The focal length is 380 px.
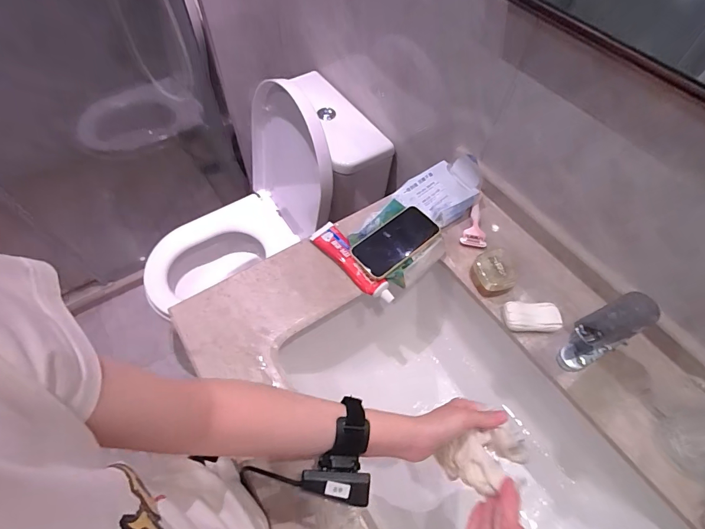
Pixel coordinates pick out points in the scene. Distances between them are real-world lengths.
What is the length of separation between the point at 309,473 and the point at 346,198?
0.789m

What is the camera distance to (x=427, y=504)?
58.6 centimetres

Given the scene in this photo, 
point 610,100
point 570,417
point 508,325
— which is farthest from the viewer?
point 570,417

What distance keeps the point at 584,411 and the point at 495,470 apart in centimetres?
20.6

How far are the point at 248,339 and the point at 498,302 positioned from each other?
1.303 feet

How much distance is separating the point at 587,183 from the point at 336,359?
48.8 centimetres

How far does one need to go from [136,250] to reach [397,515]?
5.546 ft

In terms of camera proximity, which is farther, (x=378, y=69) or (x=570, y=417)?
(x=378, y=69)

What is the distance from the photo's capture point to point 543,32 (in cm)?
49.9

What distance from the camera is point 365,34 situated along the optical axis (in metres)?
1.110

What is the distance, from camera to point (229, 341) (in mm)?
559

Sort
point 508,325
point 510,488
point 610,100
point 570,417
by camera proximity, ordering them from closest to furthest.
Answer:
point 510,488, point 610,100, point 508,325, point 570,417

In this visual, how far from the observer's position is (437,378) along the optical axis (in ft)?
2.342

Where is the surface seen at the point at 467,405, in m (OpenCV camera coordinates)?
(0.133, 0.163, 0.441)

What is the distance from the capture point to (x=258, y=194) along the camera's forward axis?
1.340 m

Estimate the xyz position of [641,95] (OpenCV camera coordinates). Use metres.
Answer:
(0.343, -0.200, 0.454)

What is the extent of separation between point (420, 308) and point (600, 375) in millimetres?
292

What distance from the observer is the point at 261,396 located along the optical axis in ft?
1.209

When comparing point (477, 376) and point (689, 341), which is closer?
point (689, 341)

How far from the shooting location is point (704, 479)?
0.474 m

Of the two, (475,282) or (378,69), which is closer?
(475,282)

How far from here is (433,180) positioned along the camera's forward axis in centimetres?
70.1

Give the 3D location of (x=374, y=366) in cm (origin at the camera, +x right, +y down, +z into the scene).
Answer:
(4.3, 19.8, 74.2)
